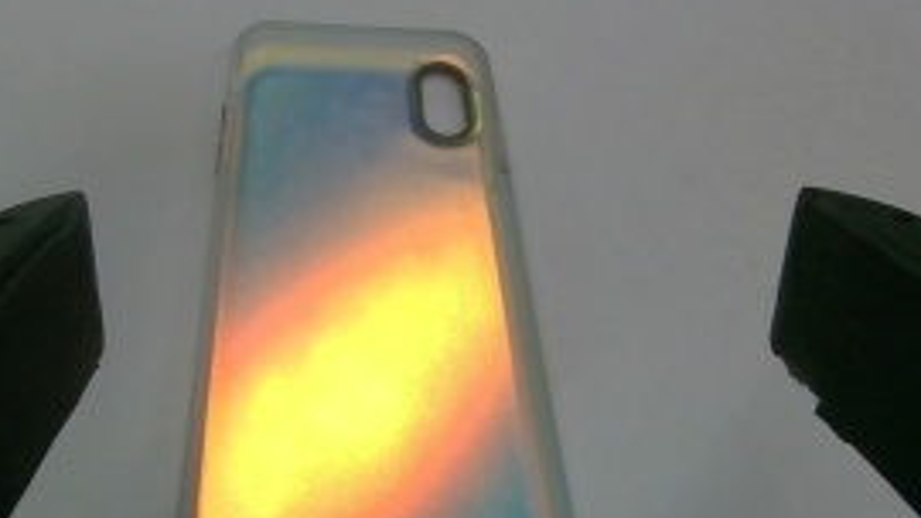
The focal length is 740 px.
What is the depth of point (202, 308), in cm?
17.0
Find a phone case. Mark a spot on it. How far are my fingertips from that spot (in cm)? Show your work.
Where the fingertips would meet: pixel (425, 223), depth ≈ 11.4 cm
Phone case: pixel (376, 311), depth ≈ 17.5 cm
Ahead = object depth − fingertip depth = 17.5 − 11.4 = 6.1 cm
Right of the fingertips ≈ -0.6 cm
Down from the fingertips ≈ 2.5 cm
Total distance = √(ahead² + right² + down²) = √(6.1² + (-0.6)² + 2.5²) = 6.6 cm
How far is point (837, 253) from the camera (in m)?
0.08
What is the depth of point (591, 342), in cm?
17.6
